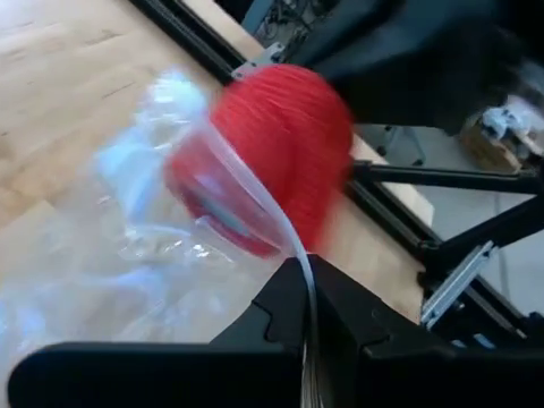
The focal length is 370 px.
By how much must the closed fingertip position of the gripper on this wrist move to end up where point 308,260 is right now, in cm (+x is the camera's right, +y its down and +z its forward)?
(0.2, -0.5, -1.2)

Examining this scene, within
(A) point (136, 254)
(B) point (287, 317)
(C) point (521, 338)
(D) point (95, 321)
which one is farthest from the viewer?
(C) point (521, 338)

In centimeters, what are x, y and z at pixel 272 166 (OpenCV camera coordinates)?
(0.0, -1.2, 11.5)

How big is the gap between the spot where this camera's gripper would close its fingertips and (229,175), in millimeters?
36

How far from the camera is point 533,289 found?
263.7 centimetres

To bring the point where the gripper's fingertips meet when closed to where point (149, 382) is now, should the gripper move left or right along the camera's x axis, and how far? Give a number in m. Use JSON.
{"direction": "left", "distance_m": 0.020}

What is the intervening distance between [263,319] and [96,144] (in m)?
0.379

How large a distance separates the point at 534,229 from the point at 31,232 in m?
0.597

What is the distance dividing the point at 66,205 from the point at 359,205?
0.421m

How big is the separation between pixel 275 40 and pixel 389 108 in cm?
248.1

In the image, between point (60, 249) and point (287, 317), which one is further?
point (60, 249)

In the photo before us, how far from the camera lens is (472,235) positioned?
0.551m

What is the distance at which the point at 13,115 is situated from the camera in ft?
1.149

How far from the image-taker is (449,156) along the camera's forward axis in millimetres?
3021

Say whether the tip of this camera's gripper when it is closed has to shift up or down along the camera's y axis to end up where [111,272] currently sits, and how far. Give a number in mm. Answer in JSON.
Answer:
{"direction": "down", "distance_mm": 42}

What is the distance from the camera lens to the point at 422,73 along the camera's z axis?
128 millimetres

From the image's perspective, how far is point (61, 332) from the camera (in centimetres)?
28.0

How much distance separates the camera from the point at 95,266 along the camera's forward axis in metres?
0.320

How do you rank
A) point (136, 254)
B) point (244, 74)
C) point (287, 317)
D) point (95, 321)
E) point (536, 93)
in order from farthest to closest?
point (244, 74) → point (136, 254) → point (95, 321) → point (536, 93) → point (287, 317)

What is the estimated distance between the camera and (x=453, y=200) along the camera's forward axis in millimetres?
2690

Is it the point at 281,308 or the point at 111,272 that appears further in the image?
the point at 111,272

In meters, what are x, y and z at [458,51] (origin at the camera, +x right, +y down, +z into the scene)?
(0.060, -0.049, 0.119)

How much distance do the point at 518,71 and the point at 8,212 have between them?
1.173 ft

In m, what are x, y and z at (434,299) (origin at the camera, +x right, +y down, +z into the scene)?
(0.241, 0.142, 0.545)

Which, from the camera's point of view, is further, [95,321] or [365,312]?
[95,321]

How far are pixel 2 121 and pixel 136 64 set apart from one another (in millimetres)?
193

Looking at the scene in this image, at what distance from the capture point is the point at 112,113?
417mm
